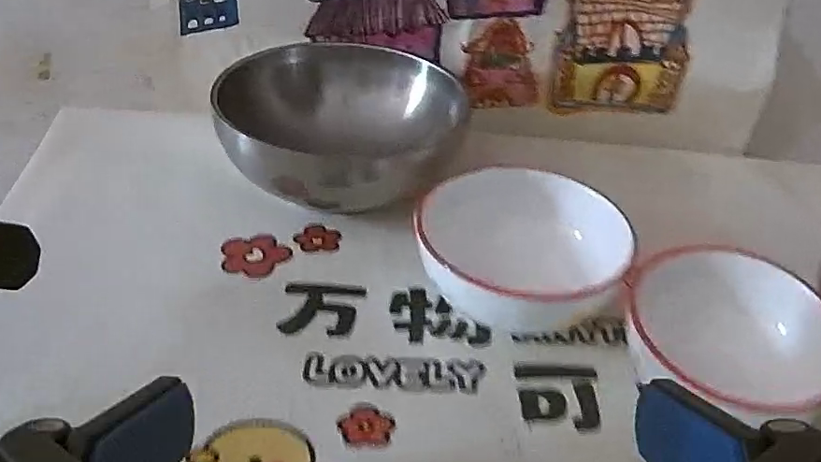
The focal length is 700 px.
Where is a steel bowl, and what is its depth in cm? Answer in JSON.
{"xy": [325, 126], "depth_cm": 33.6}
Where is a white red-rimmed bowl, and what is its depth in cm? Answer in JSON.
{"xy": [524, 248], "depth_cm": 29.1}
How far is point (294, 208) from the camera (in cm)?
31.3
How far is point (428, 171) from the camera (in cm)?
29.0
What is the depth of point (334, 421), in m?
0.203
